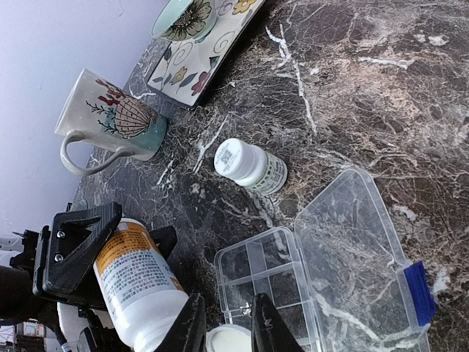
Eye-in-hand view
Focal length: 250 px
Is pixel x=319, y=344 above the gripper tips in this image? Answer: no
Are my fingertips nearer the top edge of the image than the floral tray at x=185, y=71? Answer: no
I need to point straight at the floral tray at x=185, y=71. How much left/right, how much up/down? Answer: 2.5 inches left, 3.1 inches up
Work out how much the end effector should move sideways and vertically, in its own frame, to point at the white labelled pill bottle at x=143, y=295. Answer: 1.8 inches left, 0.8 inches down
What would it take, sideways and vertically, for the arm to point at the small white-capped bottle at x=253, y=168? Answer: 0.6 inches right, 0.9 inches up
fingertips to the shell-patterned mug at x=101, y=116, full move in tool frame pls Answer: 5.9 inches left, 1.4 inches up, 8.2 inches forward
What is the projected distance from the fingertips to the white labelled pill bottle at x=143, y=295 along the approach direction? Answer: 0.7 inches
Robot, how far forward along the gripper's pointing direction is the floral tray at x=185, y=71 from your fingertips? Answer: 12.3 inches
